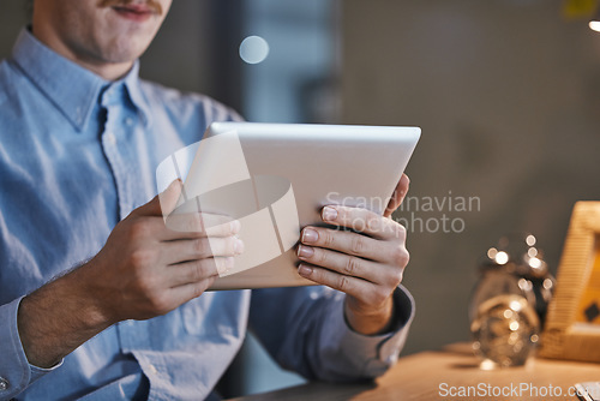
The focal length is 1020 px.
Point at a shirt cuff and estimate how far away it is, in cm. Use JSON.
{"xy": [375, 345], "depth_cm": 112.8}
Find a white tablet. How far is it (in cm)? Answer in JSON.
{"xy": [288, 185], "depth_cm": 92.0}
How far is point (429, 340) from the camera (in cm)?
162.0
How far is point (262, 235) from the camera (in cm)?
94.9
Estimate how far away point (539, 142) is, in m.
1.426
